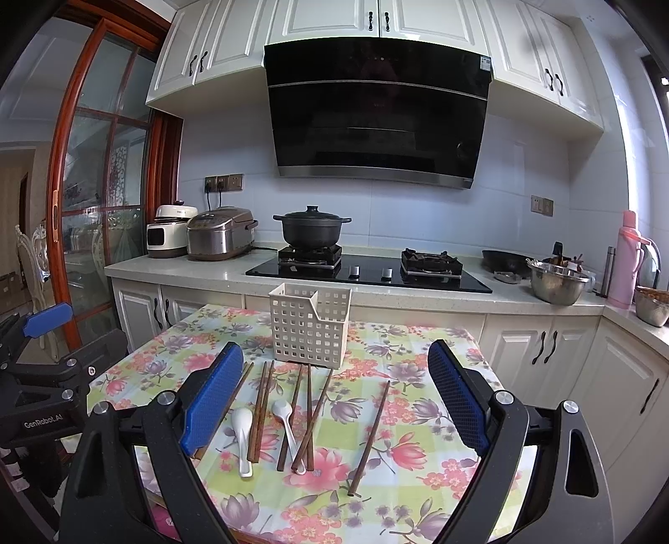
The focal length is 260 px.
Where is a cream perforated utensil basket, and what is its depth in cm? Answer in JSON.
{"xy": [310, 318], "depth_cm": 46.8}
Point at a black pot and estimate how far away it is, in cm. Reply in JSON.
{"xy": [312, 229], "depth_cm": 88.8}
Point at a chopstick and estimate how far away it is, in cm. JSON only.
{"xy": [372, 435], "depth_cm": 32.0}
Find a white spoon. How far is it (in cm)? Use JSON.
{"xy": [282, 409], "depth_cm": 34.4}
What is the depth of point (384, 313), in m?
0.697
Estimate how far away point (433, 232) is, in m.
1.181
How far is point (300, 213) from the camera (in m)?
0.922
